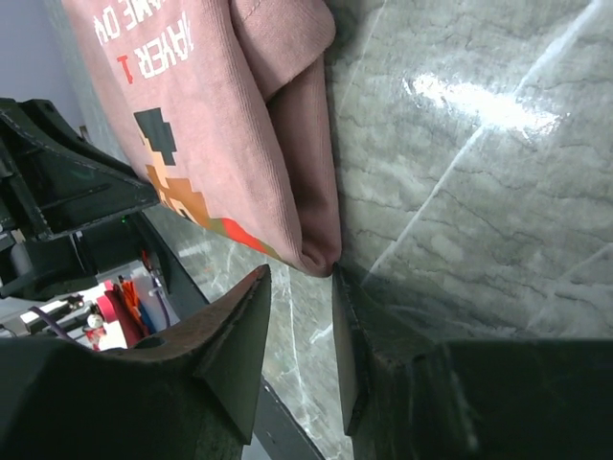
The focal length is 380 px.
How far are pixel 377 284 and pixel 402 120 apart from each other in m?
0.059

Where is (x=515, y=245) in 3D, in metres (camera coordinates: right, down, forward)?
(0.047, 0.004, 0.086)

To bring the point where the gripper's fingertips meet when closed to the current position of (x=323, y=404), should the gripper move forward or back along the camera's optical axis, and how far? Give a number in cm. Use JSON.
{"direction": "forward", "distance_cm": 6.7}

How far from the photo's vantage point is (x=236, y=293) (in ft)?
0.368

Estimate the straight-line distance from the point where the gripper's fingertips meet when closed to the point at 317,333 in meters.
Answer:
0.053

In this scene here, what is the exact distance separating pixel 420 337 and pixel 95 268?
0.471m

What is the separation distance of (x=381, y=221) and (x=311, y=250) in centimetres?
3.1

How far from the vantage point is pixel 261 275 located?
132 millimetres

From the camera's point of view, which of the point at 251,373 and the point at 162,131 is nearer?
the point at 251,373

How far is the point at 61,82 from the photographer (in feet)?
1.977

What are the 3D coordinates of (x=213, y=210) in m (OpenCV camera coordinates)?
(-0.048, -0.008, 0.177)

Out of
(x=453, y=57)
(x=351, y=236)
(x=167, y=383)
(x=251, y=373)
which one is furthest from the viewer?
(x=351, y=236)

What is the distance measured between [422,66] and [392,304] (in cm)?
7.8

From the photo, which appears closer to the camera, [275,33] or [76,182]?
[275,33]

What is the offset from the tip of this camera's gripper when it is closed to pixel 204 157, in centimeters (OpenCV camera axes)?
(-4.0, -4.8, 0.7)

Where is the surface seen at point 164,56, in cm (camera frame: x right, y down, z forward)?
(-6.0, -6.8, 14.8)

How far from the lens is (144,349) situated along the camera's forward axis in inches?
2.78

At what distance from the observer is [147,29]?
0.151m

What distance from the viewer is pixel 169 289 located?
0.475 m

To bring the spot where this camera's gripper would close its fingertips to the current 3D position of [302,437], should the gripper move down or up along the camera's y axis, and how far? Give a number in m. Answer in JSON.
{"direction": "down", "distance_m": 0.131}

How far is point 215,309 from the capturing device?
99mm

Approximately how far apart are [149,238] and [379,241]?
0.398 meters

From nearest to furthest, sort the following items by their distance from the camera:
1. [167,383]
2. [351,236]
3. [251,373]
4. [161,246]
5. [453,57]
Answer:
[167,383] → [453,57] → [251,373] → [351,236] → [161,246]

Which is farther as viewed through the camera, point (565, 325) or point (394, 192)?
point (394, 192)

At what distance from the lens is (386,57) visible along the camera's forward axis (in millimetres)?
97

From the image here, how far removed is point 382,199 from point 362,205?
10 millimetres

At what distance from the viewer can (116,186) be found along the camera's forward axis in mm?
279
